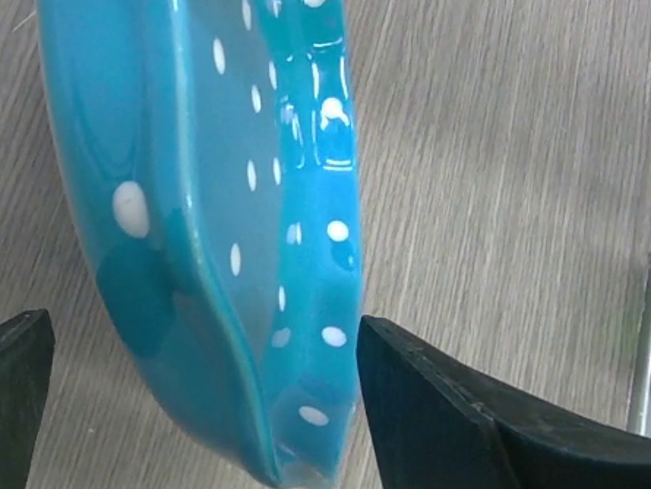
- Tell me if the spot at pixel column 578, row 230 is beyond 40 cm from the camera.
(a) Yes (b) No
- (b)
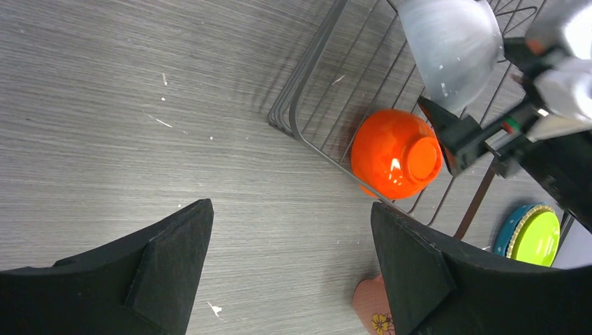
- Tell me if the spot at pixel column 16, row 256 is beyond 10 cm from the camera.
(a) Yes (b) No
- (a)
